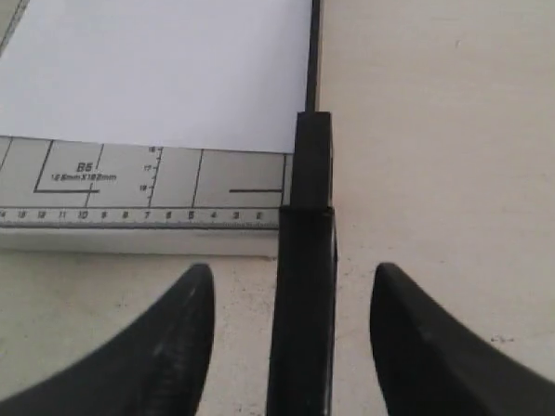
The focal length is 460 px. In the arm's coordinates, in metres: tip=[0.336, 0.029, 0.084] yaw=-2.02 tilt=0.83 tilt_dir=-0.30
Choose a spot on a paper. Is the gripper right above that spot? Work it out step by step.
Paper: at (102, 67)
Going straight down, the gripper lands at: (325, 339)
Offset right in the picture ≈ -0.116 m
Offset up in the picture ≈ 0.139 m
Picture right, in the arm's axes = (cos(yaw), sin(yaw)) = (cos(-2.02), sin(-2.02)) = (-0.434, -0.901)
Picture up, in the arm's axes = (-sin(yaw), cos(yaw)) = (0.901, -0.434)
Move = offset right × picture right + offset up × picture up = -0.116 × (-0.434, -0.901) + 0.139 × (0.901, -0.434) = (0.176, 0.044) m
Goal = tip + move = (0.336, 0.029) + (0.176, 0.044) = (0.512, 0.073) m
Length of the move = √(0.176² + 0.044²) = 0.181 m
Lined up (within 0.02 m)? 0.181 ≥ 0.02, so no
